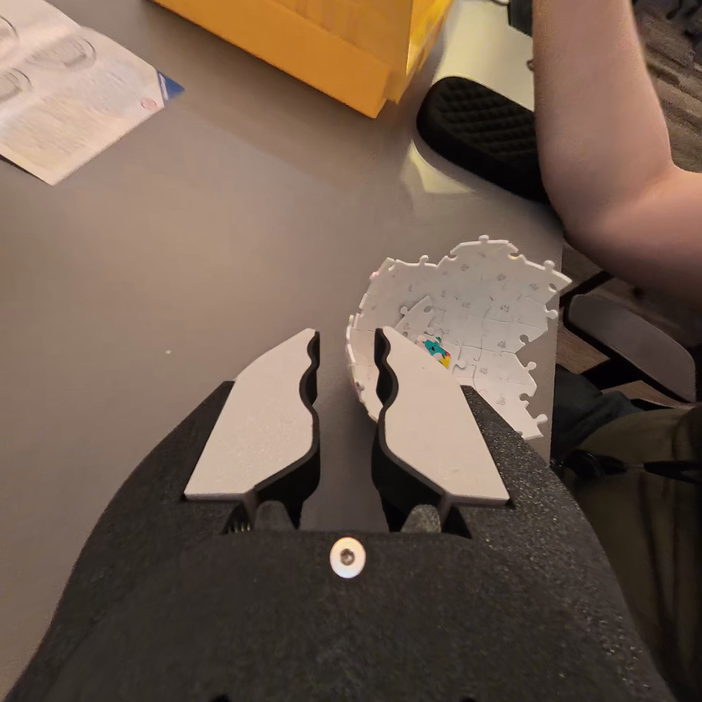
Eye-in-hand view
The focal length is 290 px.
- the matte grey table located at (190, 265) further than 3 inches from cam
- yes
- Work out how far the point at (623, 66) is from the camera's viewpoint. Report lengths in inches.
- 10.1 inches
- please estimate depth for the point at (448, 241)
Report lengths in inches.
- 11.2 inches
